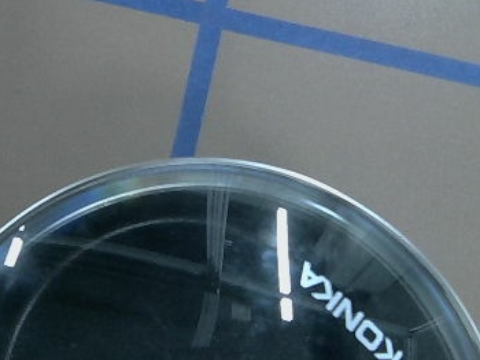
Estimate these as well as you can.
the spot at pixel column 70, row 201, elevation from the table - 3.9 centimeters
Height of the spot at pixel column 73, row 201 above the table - 3.9 centimeters
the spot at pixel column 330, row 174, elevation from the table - 0.0 centimeters
